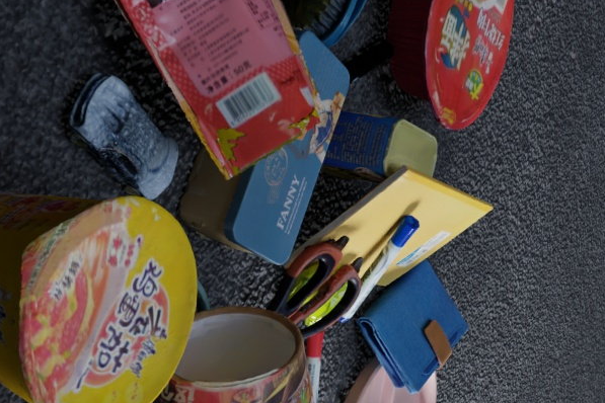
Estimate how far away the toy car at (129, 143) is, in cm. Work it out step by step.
Edge pixels: (82, 87), (168, 186)
True span ≈ 8.8 cm
Span in the image = √((168 − 82)² + (186 − 87)²) = 131 px
Focal length ≈ 930 px
Depth = focal length × true span ÷ span in the image = 930 × 8.8 ÷ 131 = 62.5 cm
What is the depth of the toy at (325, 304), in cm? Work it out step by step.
Edge pixels: (312, 264), (312, 325)
True span ≈ 5.6 cm
Span in the image = 325 − 264 = 61 px
Depth = focal length × true span ÷ span in the image = 930 × 5.6 ÷ 61 = 85.4 cm
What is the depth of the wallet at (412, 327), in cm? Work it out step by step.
Edge pixels: (387, 286), (440, 367)
True span ≈ 10.6 cm
Span in the image = √((440 − 387)² + (367 − 286)²) = 97 px
Depth = focal length × true span ÷ span in the image = 930 × 10.6 ÷ 97 = 101.6 cm
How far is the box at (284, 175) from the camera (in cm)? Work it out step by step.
Edge pixels: (308, 31), (229, 247)
True span ≈ 17.9 cm
Span in the image = √((308 − 229)² + (247 − 31)²) = 230 px
Depth = focal length × true span ÷ span in the image = 930 × 17.9 ÷ 230 = 72.4 cm
